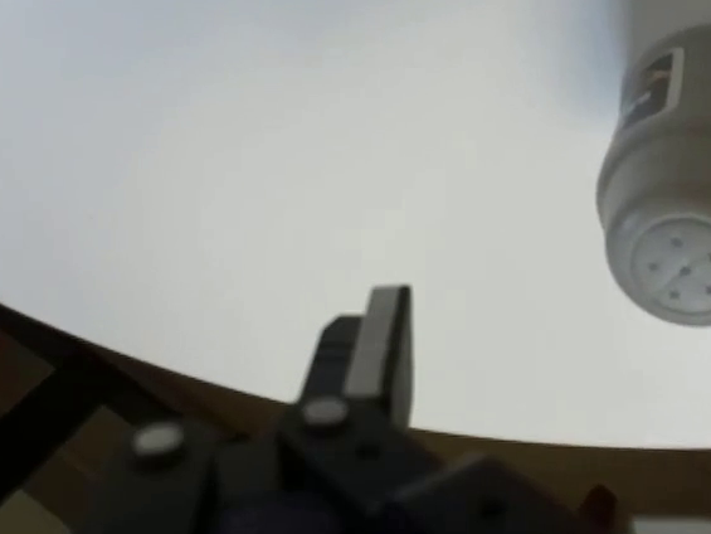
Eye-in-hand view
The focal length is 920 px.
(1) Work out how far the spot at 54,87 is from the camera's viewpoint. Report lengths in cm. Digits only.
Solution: 29.8
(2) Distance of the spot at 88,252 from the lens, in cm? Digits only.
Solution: 33.5
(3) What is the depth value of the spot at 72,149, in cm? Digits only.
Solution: 31.0
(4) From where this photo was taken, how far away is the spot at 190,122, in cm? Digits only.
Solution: 28.4
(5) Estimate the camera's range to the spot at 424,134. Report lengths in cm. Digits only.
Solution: 25.4
